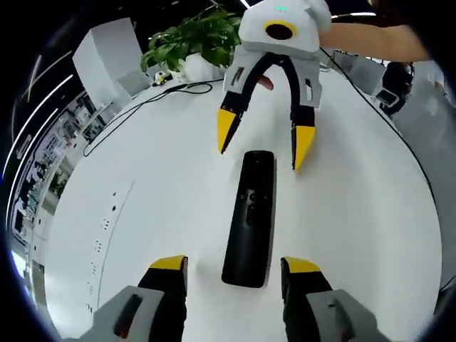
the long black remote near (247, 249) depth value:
13.0 centimetres
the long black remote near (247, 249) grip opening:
4.0 centimetres
